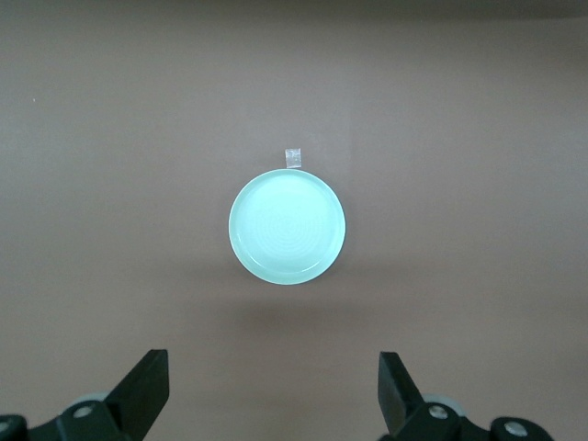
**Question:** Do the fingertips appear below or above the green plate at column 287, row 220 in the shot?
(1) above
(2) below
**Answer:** (2) below

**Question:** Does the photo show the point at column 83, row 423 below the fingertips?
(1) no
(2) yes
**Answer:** (2) yes

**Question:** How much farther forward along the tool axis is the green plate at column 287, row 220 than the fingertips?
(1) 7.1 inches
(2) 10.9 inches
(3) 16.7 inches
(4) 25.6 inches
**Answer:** (3) 16.7 inches

